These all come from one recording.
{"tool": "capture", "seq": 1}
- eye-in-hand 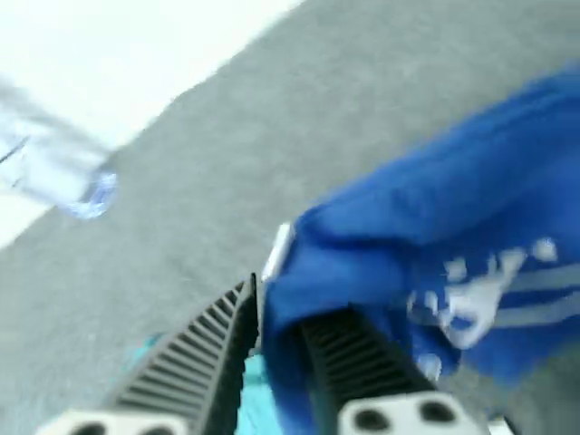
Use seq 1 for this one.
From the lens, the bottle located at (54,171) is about 44.2 cm away.
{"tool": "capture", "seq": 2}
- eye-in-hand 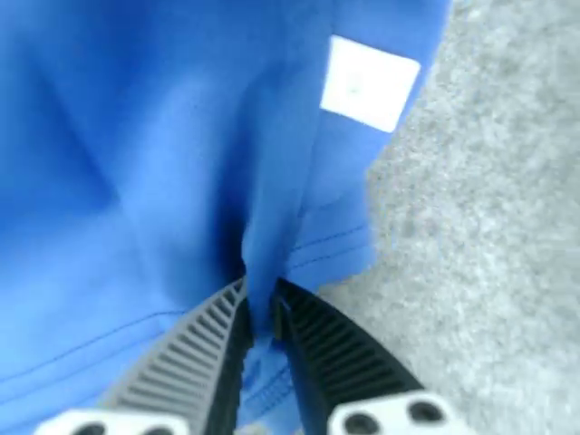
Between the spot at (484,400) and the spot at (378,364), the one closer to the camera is the spot at (378,364).
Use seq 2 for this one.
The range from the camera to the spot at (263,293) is 13.2 cm.
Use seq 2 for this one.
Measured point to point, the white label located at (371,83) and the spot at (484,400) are 12.5 cm apart.
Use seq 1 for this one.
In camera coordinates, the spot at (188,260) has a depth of 39.7 cm.
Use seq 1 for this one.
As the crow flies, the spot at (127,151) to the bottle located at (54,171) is 8.6 cm.
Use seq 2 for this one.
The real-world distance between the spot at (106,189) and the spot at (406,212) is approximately 11.5 cm.
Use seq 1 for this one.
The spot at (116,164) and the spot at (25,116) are 10.5 cm apart.
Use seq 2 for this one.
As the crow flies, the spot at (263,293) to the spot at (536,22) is 13.8 cm.
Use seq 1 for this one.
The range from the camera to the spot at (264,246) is 36.3 cm.
